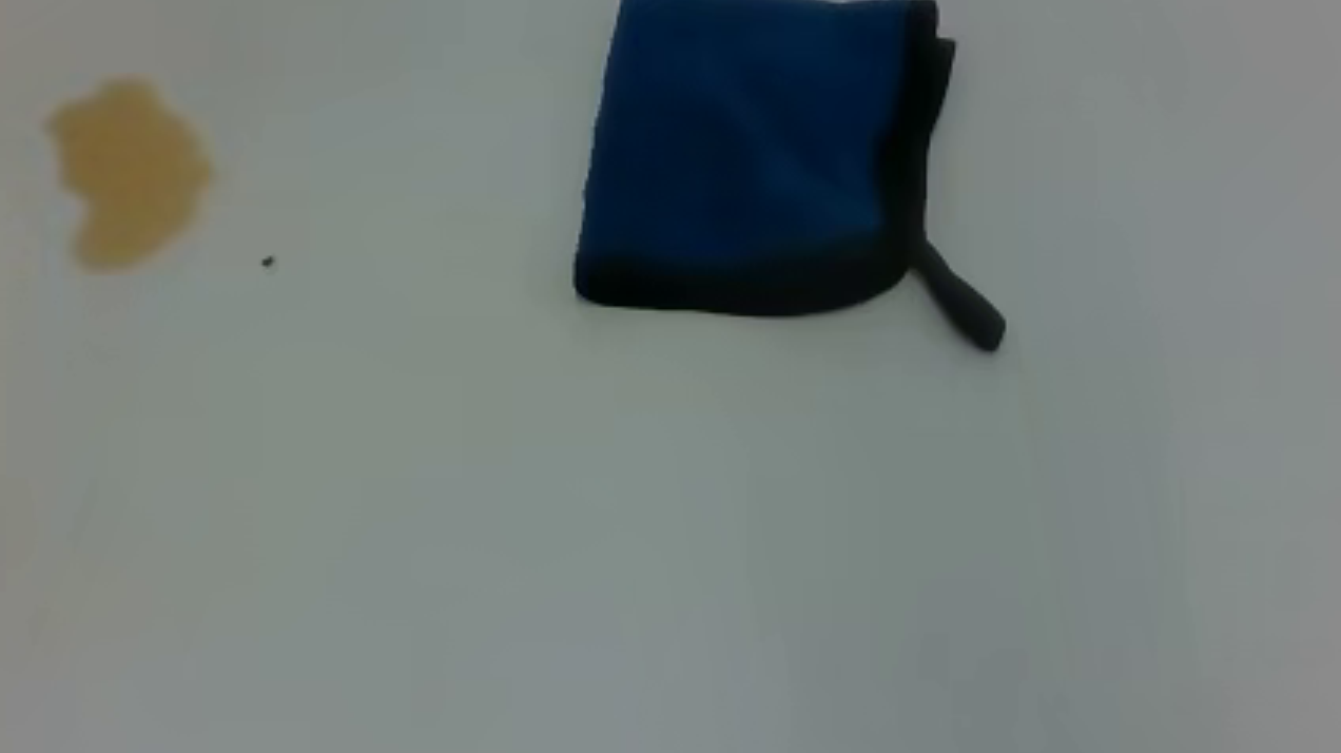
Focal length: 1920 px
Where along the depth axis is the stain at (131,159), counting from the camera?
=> 24.3 in
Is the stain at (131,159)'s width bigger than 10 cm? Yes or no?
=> no
